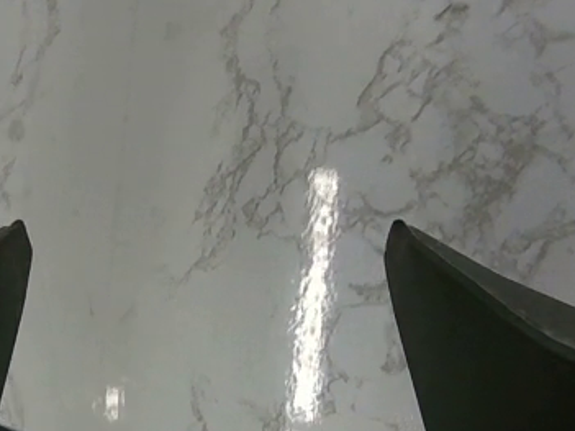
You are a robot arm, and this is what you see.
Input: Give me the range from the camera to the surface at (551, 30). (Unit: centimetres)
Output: 24.5 centimetres
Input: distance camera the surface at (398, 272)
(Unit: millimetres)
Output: 147 millimetres
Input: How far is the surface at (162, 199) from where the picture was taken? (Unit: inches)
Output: 12.4 inches
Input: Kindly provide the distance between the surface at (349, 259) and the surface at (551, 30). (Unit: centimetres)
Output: 11.8 centimetres
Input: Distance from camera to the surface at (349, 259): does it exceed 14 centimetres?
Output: yes
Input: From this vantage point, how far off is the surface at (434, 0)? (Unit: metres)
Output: 0.261 metres
